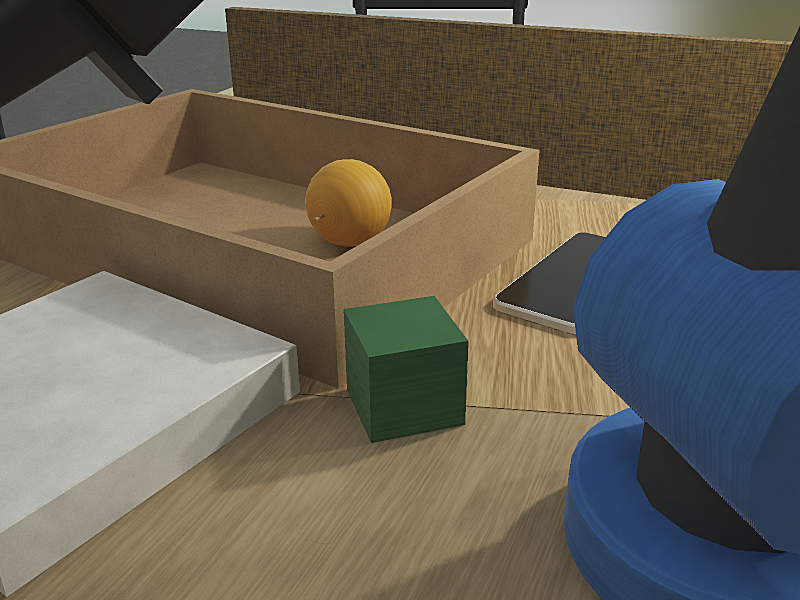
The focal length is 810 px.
Question: Depth estimate for the spot at (44,565), please. No need to be exact. Say it as you would aloud.
Answer: Thirty-five centimetres

Question: If I'm looking through this camera, how far away is the block at (405,367)? No need to be exact. Say it as you would aloud.
Answer: Forty-one centimetres

Question: So how far away from us is the spot at (779,281) in this picture? No need to be exact. Say it as you would aloud.
Answer: Twenty-seven centimetres

Question: Where along the depth axis is the spot at (393,156), counting from the camera? No need to be exact. Say it as you would aloud.
Answer: Seventy centimetres

Question: What is the distance between the spot at (779,281) and the block at (405,367), measured point to point? No need to be exact. Say it as you would aloud.
Answer: Nineteen centimetres

